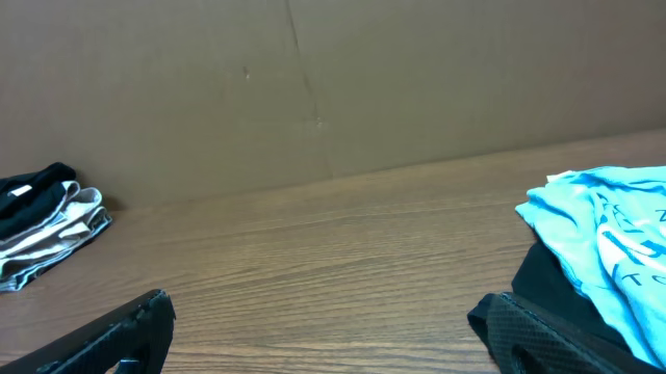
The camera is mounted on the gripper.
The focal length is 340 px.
Report fingertip-to-light blue T-shirt seen at column 595, row 212 range. I need it in cm. Answer in JSON.
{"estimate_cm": 35.3}
